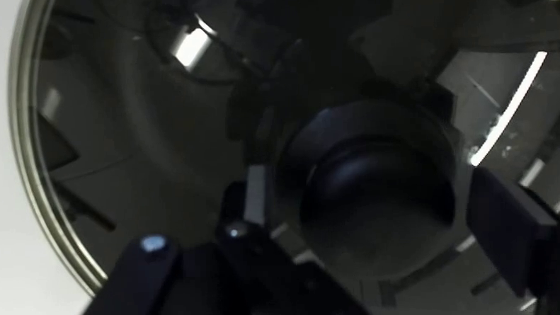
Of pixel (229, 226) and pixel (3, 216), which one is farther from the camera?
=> pixel (3, 216)
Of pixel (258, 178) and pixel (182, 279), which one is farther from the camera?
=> pixel (258, 178)
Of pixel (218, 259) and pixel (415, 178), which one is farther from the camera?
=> pixel (415, 178)
